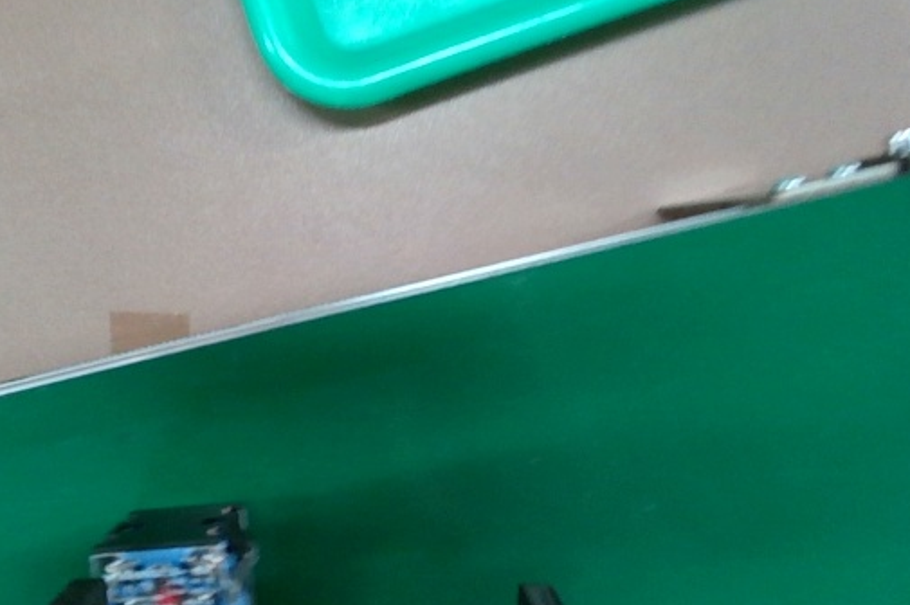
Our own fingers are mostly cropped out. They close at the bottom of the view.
### You're looking through the wrist camera. How would you move to aim straight at the green tray at (505, 4)? Answer in cm.
right: 5.7 / up: 16.4

### From the tips of the fingers, how far forward along the approach axis is the green tray at (505, 4)? Answer in cm. Leave out the unit.
8.2

